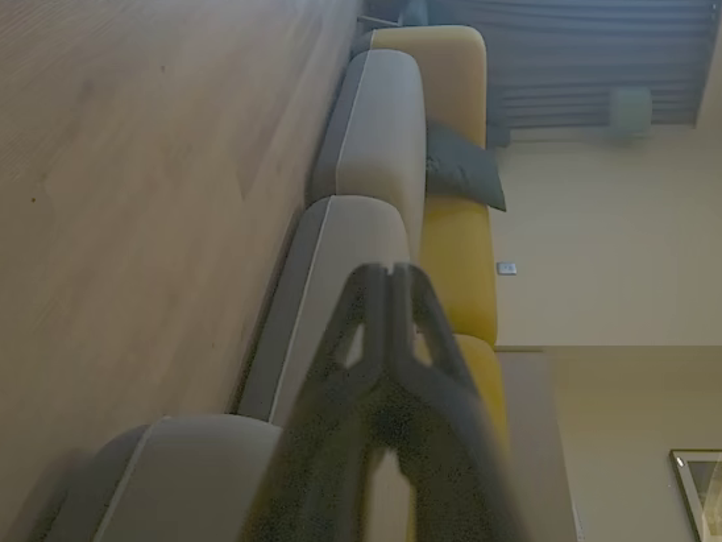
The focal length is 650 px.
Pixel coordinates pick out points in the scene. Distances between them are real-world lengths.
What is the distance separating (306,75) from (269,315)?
958 millimetres

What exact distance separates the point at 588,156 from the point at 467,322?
2.230m

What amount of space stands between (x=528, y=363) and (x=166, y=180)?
2.054 meters

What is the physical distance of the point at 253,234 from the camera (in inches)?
65.57

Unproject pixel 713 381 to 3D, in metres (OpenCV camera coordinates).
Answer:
(1.720, 0.544, 3.100)

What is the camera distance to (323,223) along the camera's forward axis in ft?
6.356

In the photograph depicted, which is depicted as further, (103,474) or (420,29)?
(420,29)

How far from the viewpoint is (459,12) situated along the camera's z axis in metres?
3.865

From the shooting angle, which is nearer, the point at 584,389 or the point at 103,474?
the point at 103,474

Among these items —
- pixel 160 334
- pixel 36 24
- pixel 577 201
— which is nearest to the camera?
pixel 36 24

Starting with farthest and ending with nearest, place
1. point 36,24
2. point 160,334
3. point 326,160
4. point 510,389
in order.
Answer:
1. point 510,389
2. point 326,160
3. point 160,334
4. point 36,24

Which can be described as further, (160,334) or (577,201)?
(577,201)

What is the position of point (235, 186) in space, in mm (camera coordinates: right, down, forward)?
(-296, -200, 1519)

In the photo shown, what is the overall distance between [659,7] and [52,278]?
411.2 cm

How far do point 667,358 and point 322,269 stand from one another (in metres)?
2.010

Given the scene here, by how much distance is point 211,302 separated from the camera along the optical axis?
4.523ft

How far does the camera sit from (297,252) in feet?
6.095

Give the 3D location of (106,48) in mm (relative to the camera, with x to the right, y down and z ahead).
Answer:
(-380, -332, 951)

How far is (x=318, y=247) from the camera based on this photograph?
6.077ft

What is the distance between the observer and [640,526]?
2.788 m

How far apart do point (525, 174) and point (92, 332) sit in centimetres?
338.6

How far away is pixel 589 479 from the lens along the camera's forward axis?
2.952 metres

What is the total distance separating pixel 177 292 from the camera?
1.219 metres
